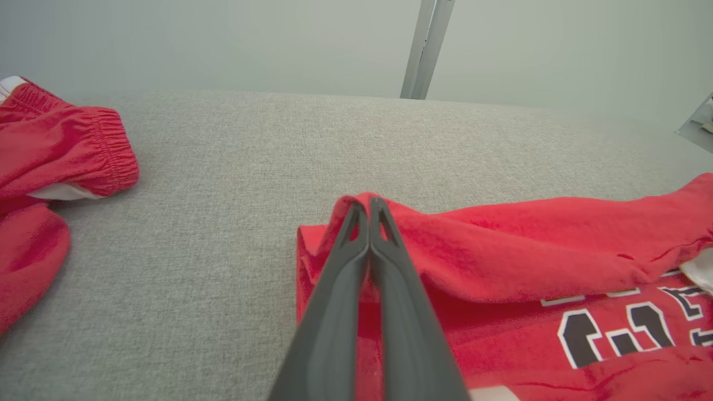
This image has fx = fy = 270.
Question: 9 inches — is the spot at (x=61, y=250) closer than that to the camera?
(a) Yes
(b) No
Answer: (a)

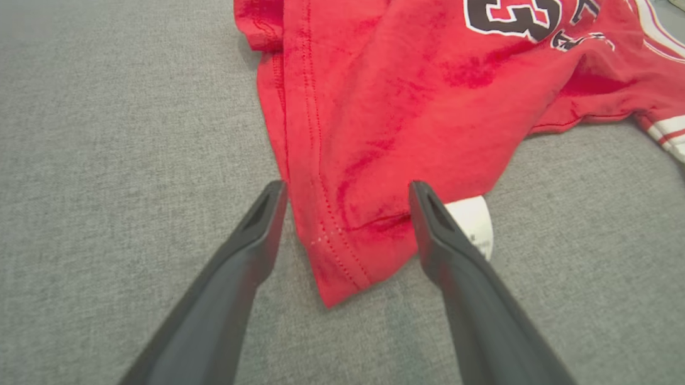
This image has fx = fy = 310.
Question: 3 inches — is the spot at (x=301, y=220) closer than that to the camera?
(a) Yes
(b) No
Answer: (b)

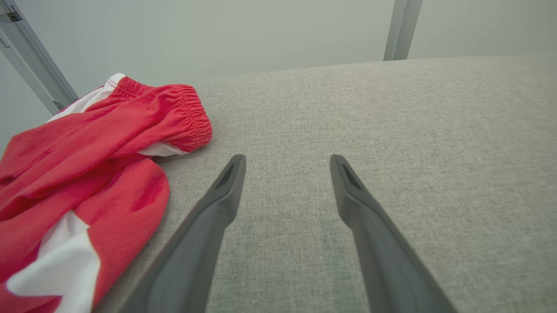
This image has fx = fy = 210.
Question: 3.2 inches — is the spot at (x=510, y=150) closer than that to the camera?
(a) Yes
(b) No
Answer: (b)

